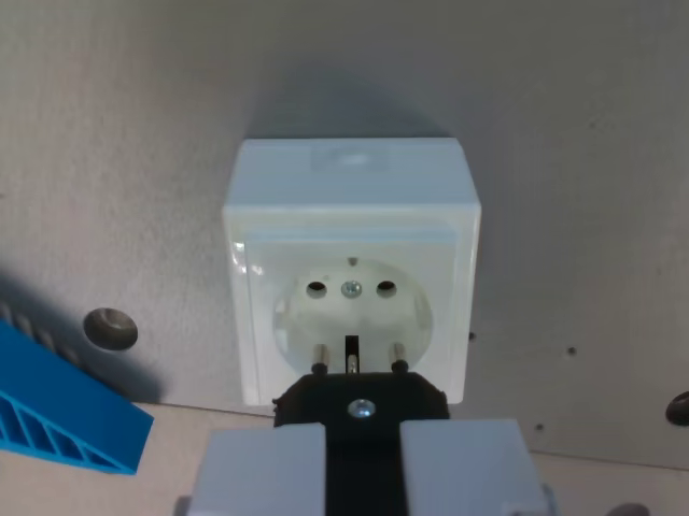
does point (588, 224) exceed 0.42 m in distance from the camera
No.

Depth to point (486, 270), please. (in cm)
21.3 cm.

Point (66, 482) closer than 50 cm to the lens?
Yes.

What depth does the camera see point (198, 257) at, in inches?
8.4 in.

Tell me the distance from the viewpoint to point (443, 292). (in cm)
16.0 cm.

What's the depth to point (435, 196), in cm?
15.6 cm.

